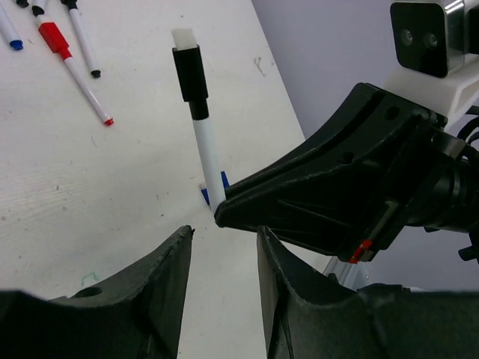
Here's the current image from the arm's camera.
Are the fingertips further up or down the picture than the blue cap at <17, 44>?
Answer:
down
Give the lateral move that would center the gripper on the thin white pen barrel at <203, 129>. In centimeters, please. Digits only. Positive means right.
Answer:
-1.1
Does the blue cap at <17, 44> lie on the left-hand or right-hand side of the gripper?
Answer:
left
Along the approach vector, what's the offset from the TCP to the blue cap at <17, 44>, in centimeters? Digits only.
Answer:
17.2
